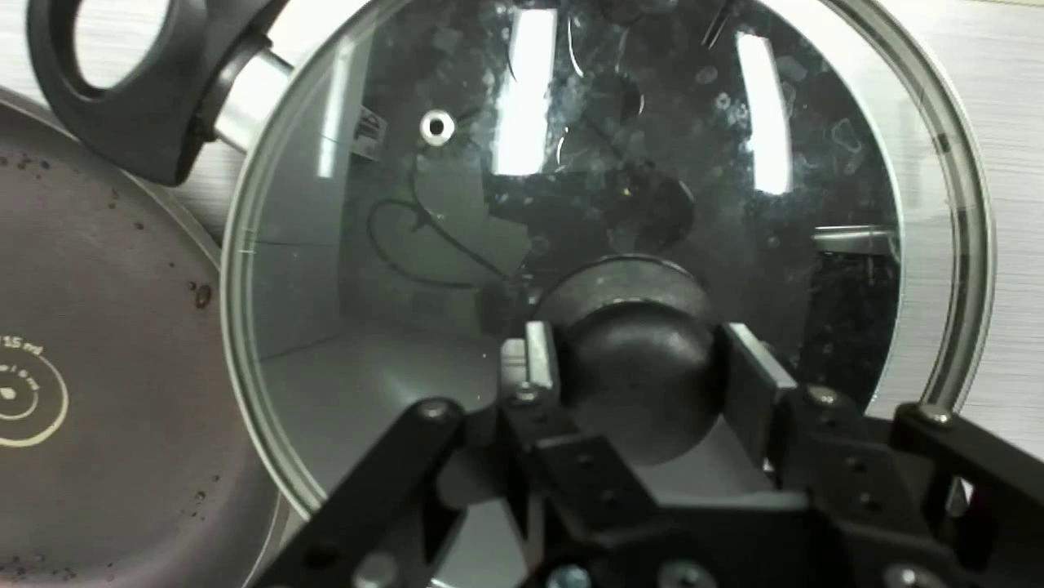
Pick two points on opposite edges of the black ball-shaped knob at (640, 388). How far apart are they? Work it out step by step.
Real span ≈ 4.4 cm
Edge pixels: (636, 300), (645, 464)
Apparent span = √((645 - 636)² + (464 - 300)²) = 164 px
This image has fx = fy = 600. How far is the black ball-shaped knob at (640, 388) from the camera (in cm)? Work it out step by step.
Depth = focal length · real span / apparent span = 600 · 4.4 / 164 = 16.1 cm
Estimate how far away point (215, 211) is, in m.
0.306
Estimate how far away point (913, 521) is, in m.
0.085
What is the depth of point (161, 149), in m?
0.195
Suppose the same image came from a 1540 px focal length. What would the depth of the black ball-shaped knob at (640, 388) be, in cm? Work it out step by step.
Depth = focal length · real span / apparent span = 1540 · 4.4 / 164 = 41.3 cm
